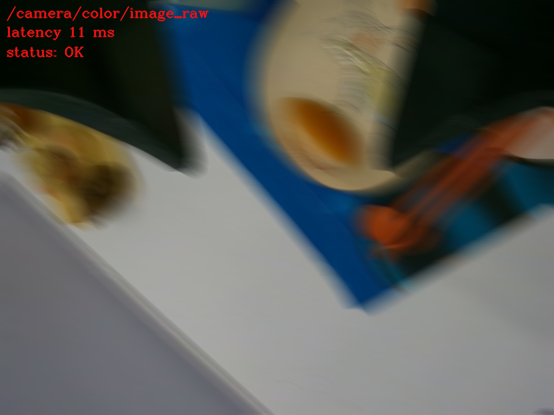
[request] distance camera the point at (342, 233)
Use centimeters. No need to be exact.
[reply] Approximately 37cm.
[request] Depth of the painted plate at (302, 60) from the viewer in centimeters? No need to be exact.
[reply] Its depth is about 33cm.
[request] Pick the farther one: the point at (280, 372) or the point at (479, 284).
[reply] The more distant is the point at (280, 372).
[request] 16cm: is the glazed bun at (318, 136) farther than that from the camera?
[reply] Yep.
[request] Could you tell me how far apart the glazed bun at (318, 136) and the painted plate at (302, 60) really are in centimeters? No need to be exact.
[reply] ~9cm
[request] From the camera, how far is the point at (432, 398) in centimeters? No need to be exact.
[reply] Roughly 38cm.
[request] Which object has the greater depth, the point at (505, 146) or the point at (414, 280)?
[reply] The point at (414, 280) is deeper.
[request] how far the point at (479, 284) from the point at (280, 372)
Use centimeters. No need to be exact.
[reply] My estimate is 30cm.
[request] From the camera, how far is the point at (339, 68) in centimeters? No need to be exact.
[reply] It's roughly 32cm from the lens.
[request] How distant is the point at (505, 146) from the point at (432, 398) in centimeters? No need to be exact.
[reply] That's roughly 29cm.
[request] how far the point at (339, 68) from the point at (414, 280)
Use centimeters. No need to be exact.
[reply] Roughly 22cm in a straight line.
